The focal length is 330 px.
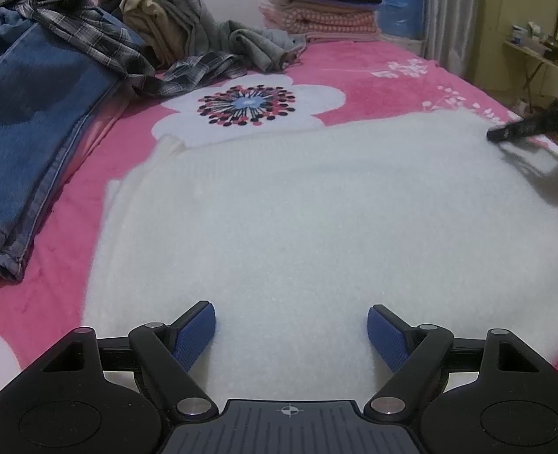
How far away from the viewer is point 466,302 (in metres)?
0.155

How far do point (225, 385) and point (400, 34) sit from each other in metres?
1.872

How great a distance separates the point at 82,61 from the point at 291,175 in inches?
12.00

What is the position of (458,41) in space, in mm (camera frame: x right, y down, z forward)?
(928, -979, 1329)

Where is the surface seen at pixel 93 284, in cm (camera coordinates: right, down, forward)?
(-9.8, 3.0, 15.1)

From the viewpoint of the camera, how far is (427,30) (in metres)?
1.405

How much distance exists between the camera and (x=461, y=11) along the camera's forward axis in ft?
3.964

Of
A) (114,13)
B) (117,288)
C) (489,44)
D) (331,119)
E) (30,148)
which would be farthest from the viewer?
(489,44)

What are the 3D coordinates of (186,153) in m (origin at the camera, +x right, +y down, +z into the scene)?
(-0.081, -0.064, 0.275)

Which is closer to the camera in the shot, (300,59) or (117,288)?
(117,288)

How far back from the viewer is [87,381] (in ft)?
0.202

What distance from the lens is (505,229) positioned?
19.3 centimetres

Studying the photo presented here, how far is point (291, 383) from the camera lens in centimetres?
13.4

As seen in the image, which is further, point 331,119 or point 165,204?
point 331,119

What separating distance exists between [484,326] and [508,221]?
0.323ft

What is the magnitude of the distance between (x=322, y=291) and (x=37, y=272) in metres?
0.220

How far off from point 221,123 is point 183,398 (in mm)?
355

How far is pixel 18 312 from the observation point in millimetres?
183

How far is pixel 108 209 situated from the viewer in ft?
0.638

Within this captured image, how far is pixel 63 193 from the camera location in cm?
28.0

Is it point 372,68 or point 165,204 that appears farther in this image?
point 372,68

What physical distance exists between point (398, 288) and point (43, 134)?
1.160 ft

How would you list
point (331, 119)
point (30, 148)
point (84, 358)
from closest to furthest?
1. point (84, 358)
2. point (30, 148)
3. point (331, 119)
